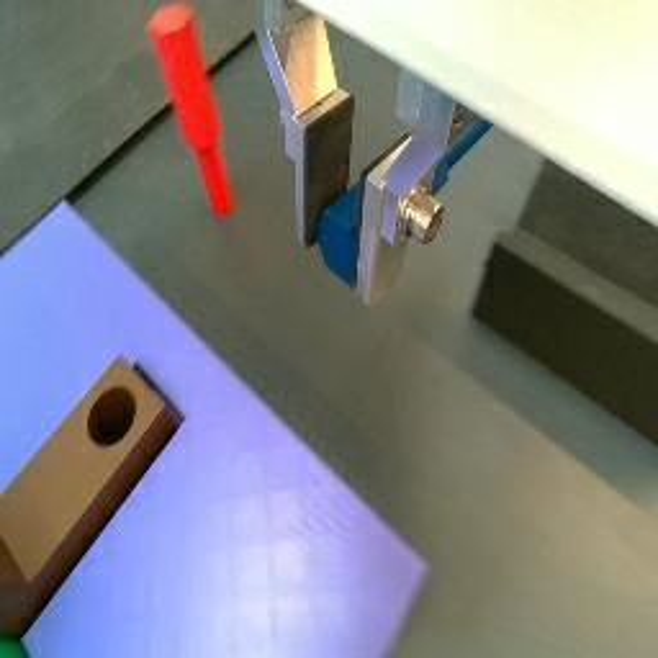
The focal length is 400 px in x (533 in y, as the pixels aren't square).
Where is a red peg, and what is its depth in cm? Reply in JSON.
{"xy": [173, 32], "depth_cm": 20.1}
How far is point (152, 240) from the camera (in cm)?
28.0
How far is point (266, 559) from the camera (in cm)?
14.0
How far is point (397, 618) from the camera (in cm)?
13.0
